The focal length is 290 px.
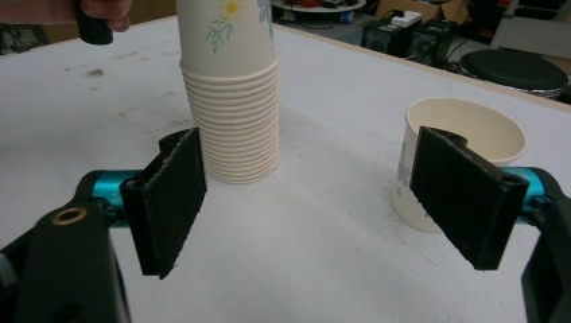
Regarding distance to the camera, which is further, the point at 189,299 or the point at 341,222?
the point at 341,222

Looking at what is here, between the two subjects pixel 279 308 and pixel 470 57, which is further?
pixel 470 57

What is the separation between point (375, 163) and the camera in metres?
0.278

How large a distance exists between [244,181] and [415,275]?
148 mm

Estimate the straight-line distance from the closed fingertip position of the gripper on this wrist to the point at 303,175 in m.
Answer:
0.153

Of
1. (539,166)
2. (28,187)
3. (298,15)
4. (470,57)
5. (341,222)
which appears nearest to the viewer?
(341,222)

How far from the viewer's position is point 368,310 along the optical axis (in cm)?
17.7

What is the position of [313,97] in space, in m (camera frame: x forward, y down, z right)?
(0.373, -0.081, 0.035)

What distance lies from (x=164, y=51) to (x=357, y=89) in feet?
1.093

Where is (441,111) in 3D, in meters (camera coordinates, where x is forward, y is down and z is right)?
(0.215, -0.037, 0.115)

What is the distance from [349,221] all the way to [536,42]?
72.91 inches

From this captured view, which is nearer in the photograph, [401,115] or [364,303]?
[364,303]

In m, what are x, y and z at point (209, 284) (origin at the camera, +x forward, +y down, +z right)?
(0.188, 0.080, -0.049)

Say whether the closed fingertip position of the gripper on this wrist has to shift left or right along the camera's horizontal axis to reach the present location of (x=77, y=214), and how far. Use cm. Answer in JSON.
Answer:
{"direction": "left", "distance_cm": 5.7}

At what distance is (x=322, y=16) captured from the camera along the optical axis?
294.8 centimetres

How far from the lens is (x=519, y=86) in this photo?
0.890 meters

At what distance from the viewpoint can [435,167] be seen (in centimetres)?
9.2

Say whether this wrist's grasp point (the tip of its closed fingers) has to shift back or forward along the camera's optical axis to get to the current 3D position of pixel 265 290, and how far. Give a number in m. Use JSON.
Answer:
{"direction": "forward", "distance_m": 0.073}

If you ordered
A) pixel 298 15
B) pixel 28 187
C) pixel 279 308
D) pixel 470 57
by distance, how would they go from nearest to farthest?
pixel 279 308
pixel 28 187
pixel 470 57
pixel 298 15

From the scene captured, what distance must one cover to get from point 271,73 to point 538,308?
19.0 centimetres

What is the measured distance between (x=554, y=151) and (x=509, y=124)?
0.162 m

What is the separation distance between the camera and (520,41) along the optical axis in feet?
4.895

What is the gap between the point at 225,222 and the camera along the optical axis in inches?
8.86

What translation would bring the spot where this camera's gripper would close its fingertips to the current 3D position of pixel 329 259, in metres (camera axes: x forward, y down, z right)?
(0.090, 0.061, 0.022)

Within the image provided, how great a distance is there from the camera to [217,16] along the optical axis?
172 millimetres

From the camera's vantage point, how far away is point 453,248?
209 millimetres

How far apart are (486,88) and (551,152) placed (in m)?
0.138
